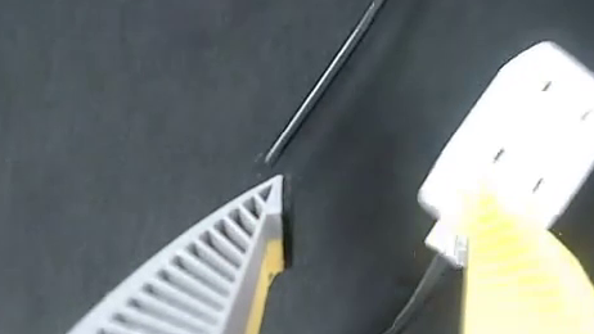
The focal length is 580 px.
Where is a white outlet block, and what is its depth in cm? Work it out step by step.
Pixel: (545, 118)
Edge pixels: (470, 113), (577, 189)
Apparent size = √((577 - 470)² + (189 - 113)²) = 131 px
Actual size ≈ 3.1 cm
Depth = focal length × actual size / apparent size = 580 × 3.1 / 131 = 13.7 cm
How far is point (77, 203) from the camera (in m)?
0.169
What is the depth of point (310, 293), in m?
0.160
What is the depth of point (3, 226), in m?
0.169
